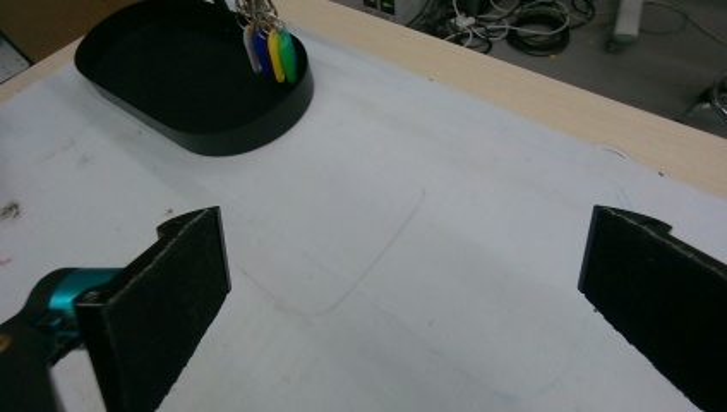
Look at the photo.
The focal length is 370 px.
[request] Compute the depth of the tray @ [232, 139] in camera coordinates.
[A] 20.5 cm
[B] 31.6 cm
[reply] B
[request] Which is closer to where the photo was taken from, the spot at pixel [186, 258] or the spot at pixel [215, 28]?
[A] the spot at pixel [186, 258]
[B] the spot at pixel [215, 28]
[reply] A
[request] Please tell me the depth of the spot at pixel [148, 105] as seen from the camera.
[A] 20.1 cm
[B] 38.6 cm
[reply] B
[request] What's the depth to the spot at pixel [561, 163]?
[A] 58.2 cm
[B] 28.5 cm
[C] 118.8 cm
[D] 14.0 cm
[reply] B
[request] Depth to the spot at pixel [570, 347], please.
[A] 21.6 cm
[B] 8.9 cm
[C] 13.8 cm
[reply] A
